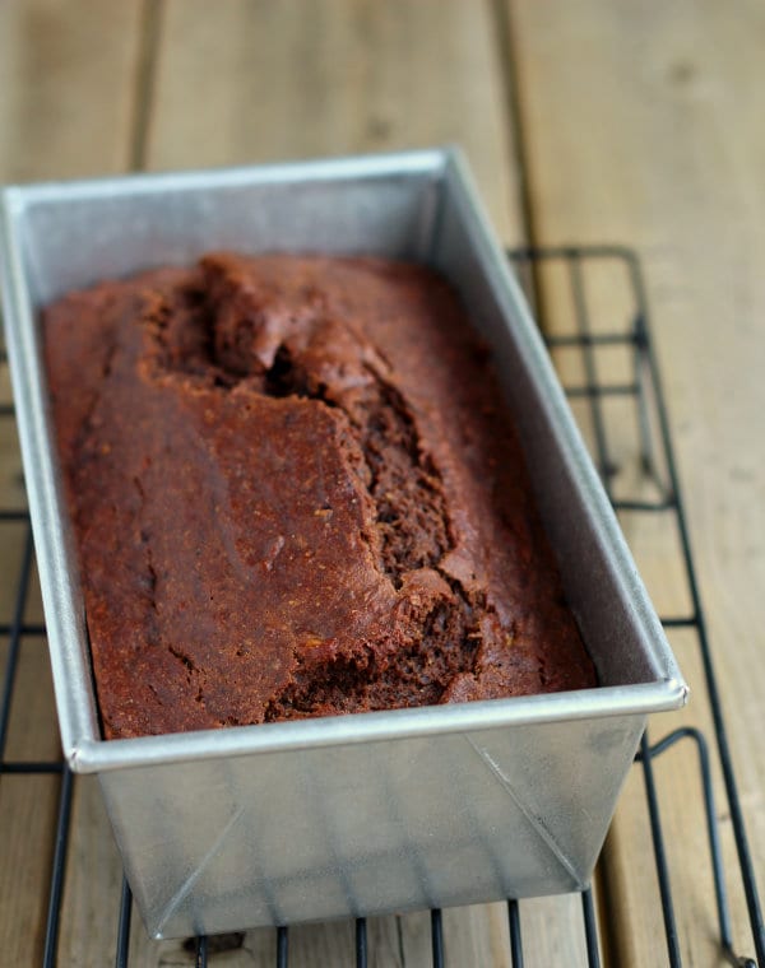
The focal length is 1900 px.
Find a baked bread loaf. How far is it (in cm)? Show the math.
Location: (296, 498)
Endpoints: (47, 311), (560, 689)
Size in pixels = √((560 - 47)² + (689 - 311)²) = 637 px
True size ≈ 13.5 cm
Distance from the camera = focal length · true size / size in pixels = 1900 · 13.5 / 637 = 40.3 cm
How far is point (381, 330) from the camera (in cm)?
44.3
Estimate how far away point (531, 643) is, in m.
0.390
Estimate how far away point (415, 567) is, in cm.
39.3
